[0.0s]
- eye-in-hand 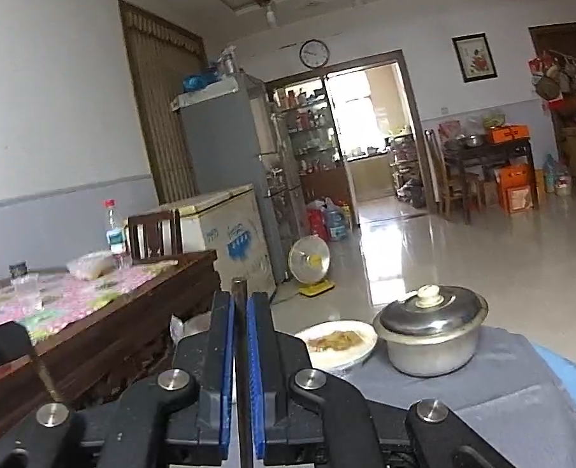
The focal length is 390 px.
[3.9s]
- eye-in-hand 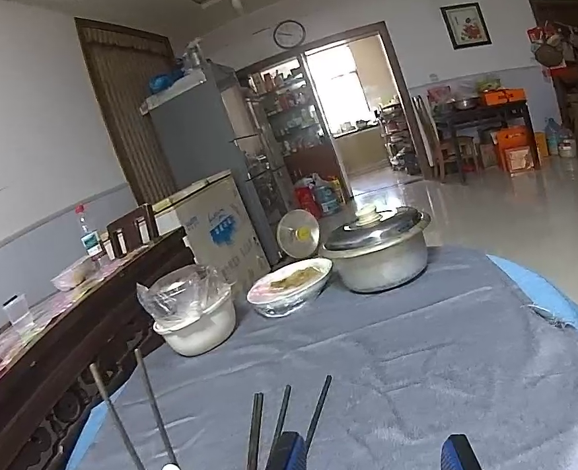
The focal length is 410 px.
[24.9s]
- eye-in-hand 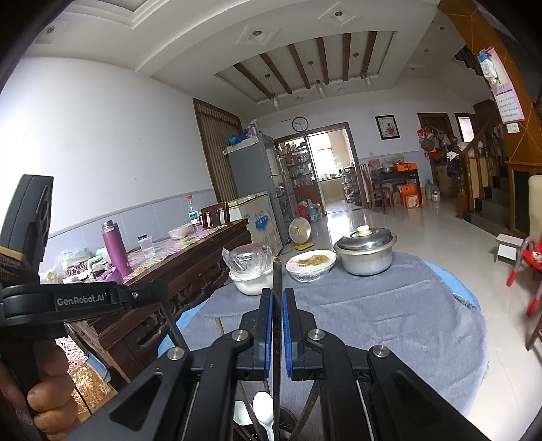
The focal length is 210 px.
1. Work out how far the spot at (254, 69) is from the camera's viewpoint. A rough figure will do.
~8 feet
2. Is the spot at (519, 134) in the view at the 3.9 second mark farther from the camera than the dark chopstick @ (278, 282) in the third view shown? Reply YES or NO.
YES
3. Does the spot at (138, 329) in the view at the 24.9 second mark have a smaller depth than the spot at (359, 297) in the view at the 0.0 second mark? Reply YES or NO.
YES
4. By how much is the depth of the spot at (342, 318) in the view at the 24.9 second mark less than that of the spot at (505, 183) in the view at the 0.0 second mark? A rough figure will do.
11 feet
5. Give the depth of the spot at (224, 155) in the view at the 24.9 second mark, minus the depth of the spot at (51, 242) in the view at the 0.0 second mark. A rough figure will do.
5 feet
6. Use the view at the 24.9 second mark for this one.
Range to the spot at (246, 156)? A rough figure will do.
~10 feet
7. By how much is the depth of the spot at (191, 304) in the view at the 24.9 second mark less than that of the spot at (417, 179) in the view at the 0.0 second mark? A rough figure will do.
14 feet
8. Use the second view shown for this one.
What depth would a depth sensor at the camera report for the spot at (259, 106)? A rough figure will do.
~15 feet
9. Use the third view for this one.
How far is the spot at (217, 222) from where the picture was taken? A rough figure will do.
~5 feet
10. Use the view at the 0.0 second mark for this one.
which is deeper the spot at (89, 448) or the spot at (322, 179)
the spot at (322, 179)
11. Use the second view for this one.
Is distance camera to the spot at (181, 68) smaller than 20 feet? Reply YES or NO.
YES
